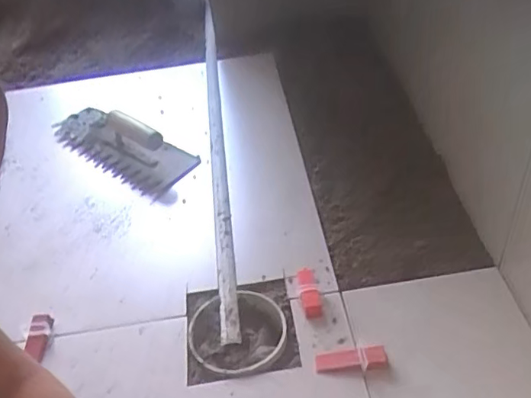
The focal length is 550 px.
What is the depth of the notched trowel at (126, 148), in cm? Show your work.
Opposite edges: (71, 114), (180, 180)
True size ≈ 19.9 cm
Size in the image = sqrt((180 - 71)^2 + (180 - 114)^2) = 127 px
Depth = focal length * true size / size in the image = 550 * 19.9 / 127 = 86.2 cm
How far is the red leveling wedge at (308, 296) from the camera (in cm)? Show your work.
Opposite edges: (302, 268), (316, 317)
True size ≈ 5.9 cm
Size in the image = sqrt((316 - 302)^2 + (317 - 268)^2) = 51 px
Depth = focal length * true size / size in the image = 550 * 5.9 / 51 = 63.6 cm
